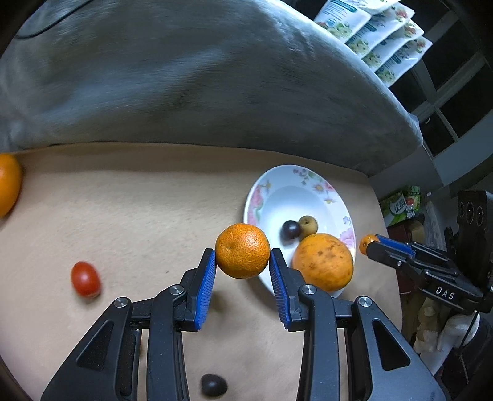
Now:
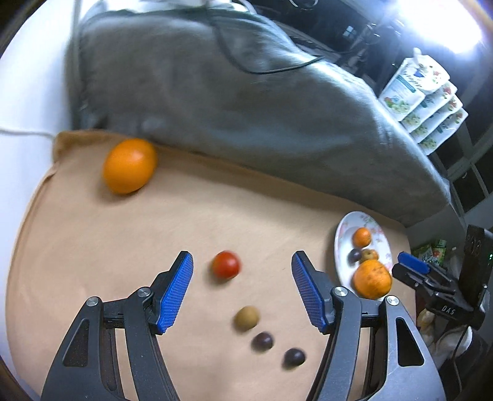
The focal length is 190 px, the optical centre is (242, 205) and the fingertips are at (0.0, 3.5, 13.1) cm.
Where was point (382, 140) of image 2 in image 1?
[293, 44]
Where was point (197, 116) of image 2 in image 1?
[29, 106]
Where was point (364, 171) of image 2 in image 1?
[277, 102]
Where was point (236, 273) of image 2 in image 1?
[99, 288]
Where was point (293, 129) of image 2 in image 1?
[127, 68]
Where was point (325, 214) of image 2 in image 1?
[232, 177]
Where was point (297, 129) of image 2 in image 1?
[133, 65]
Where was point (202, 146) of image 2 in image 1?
[47, 137]
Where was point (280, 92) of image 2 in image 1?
[93, 32]
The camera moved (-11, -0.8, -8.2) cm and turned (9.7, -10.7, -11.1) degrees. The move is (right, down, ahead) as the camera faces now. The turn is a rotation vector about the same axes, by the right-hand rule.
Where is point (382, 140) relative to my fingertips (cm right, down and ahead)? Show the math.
Match in image 1: (293, 44)
Lens distortion: too large to triangulate
Depth by eye ~ 19.7 cm
Right of the camera ~ 19.3 cm
Down from the camera ~ -8.9 cm
Offset = (right, down, depth) - fingertips = (19.3, -8.9, 19.7) - (0.0, 3.5, 13.1) = (19.3, -12.4, 6.6) cm
Would closing now pinch that exact spot? no
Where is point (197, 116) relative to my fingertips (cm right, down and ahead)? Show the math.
Match in image 1: (29, 106)
Lens distortion: too large to triangulate
Depth by eye ~ 20.1 cm
Right of the camera ~ -5.3 cm
Down from the camera ~ -10.4 cm
Offset = (right, down, depth) - fingertips = (-5.3, -10.4, 20.1) - (0.0, 3.5, 13.1) = (-5.3, -13.9, 7.0) cm
Would closing now pinch that exact spot? no
